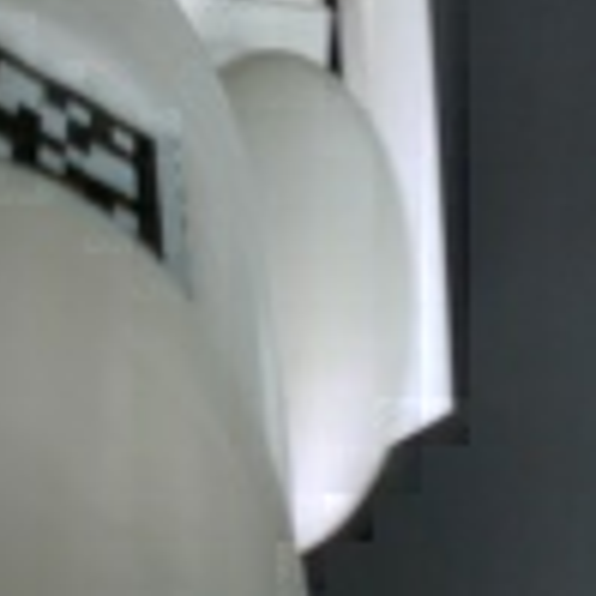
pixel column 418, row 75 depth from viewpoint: 11.7 in
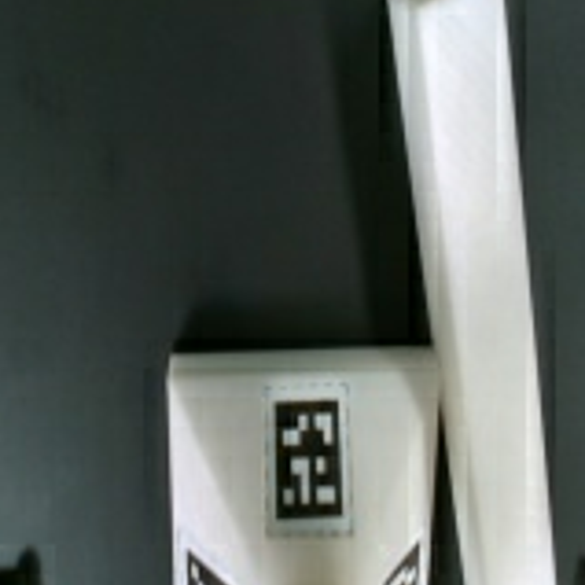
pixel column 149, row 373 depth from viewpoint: 7.2 in
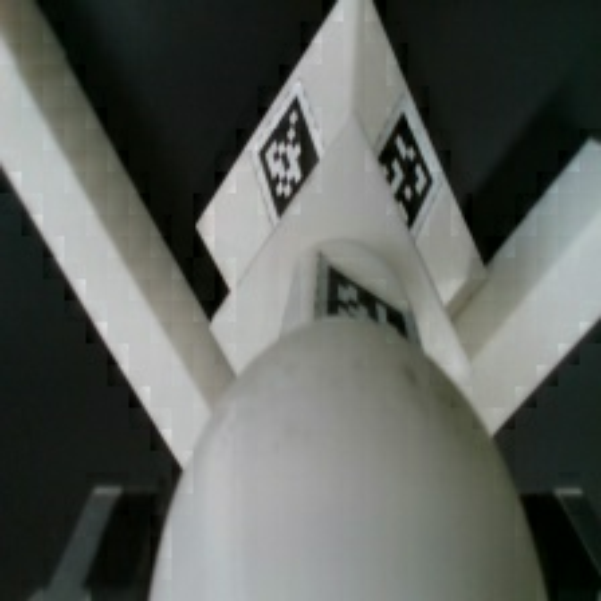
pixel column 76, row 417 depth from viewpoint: 8.4 in
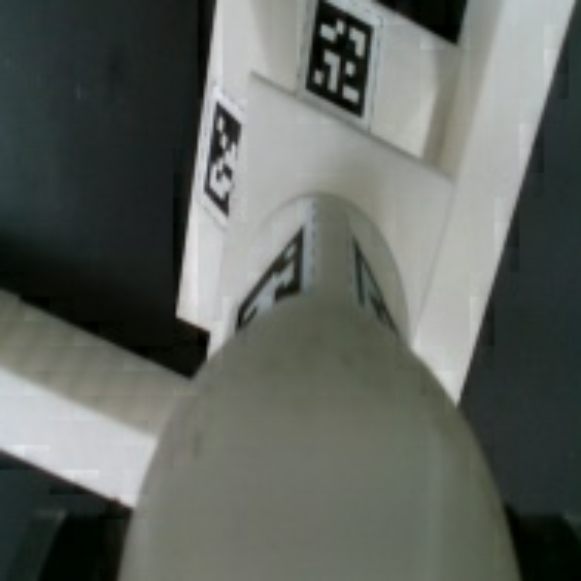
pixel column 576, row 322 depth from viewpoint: 8.1 in
